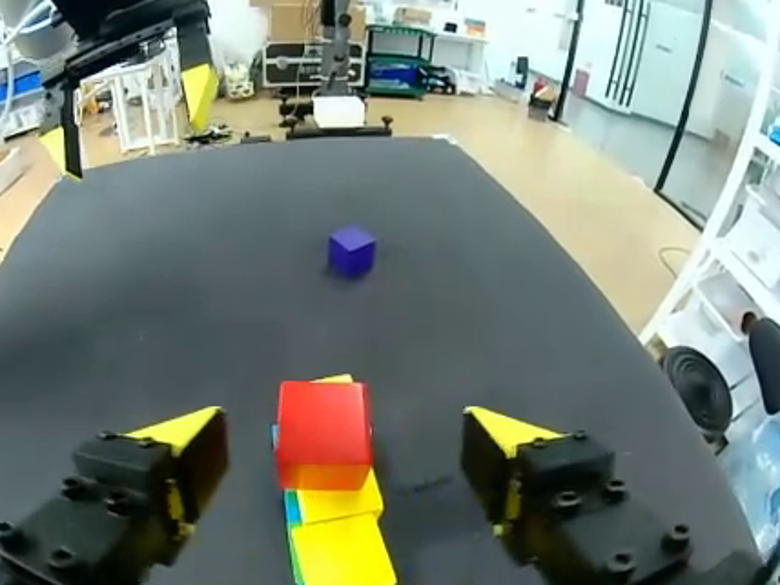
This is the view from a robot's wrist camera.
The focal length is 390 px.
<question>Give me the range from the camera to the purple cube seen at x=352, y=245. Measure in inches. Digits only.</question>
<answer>13.3</answer>
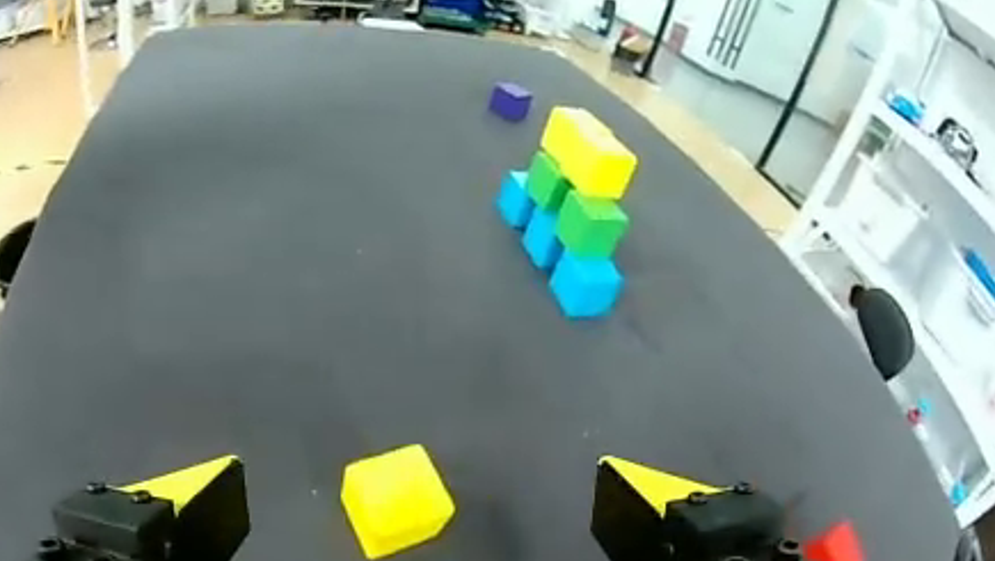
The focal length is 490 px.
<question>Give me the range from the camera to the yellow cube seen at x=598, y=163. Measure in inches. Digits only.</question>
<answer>10.2</answer>
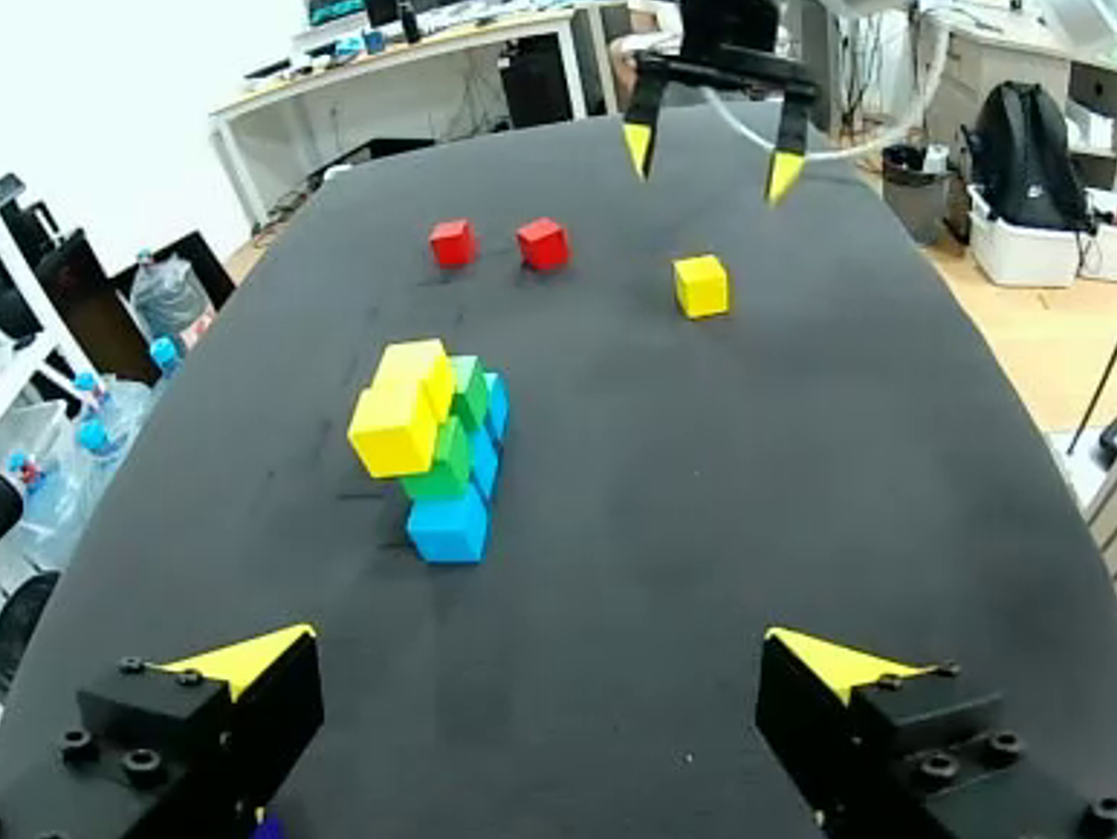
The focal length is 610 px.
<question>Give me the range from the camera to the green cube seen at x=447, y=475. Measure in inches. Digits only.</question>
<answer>11.4</answer>
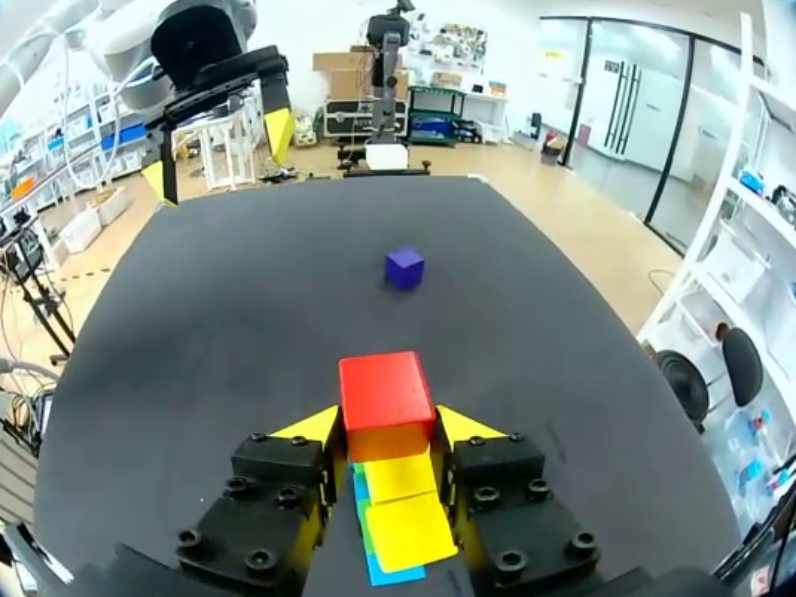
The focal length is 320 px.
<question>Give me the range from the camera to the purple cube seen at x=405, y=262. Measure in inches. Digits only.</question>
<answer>12.8</answer>
